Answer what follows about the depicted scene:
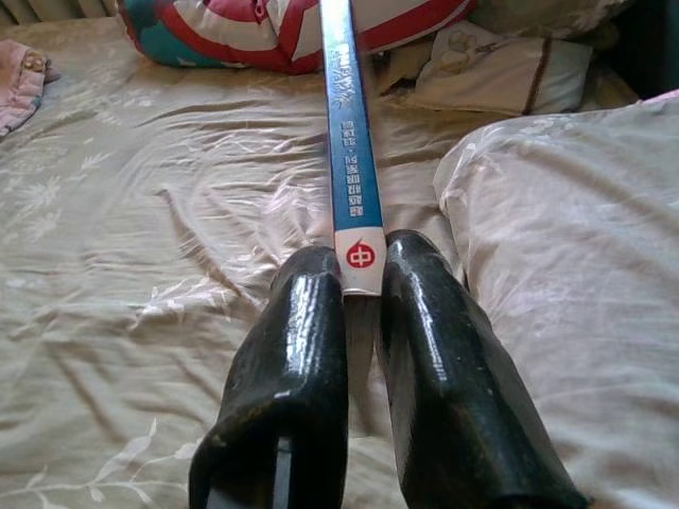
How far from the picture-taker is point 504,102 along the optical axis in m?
0.736

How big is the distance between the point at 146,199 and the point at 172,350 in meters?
0.320

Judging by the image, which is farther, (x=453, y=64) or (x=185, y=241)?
(x=453, y=64)

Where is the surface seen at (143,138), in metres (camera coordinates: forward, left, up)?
(0.834, 0.380, 0.227)

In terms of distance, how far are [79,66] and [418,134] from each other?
3.097ft

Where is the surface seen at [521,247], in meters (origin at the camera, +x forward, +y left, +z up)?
(0.405, -0.176, 0.006)

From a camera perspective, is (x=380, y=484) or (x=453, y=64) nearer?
(x=380, y=484)

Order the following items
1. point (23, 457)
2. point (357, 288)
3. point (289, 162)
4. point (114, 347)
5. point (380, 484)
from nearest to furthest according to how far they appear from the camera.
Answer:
point (357, 288) < point (380, 484) < point (23, 457) < point (114, 347) < point (289, 162)

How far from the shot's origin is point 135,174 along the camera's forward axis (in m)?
0.755

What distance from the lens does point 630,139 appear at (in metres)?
0.459

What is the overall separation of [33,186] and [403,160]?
0.662m

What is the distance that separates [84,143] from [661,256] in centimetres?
94.8

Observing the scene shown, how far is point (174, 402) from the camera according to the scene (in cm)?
43.5

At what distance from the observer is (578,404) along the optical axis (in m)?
0.292

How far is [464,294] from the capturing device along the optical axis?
7.1 cm

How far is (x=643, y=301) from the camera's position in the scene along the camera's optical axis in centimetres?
32.8

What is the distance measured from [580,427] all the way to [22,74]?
125.1 cm

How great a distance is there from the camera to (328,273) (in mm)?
75

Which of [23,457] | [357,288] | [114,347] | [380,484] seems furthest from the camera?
[114,347]

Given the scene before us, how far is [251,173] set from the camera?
28.10 inches

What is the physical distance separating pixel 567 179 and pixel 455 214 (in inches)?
4.98

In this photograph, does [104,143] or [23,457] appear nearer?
[23,457]

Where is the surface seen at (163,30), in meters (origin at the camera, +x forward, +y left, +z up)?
(0.951, 0.389, 0.504)
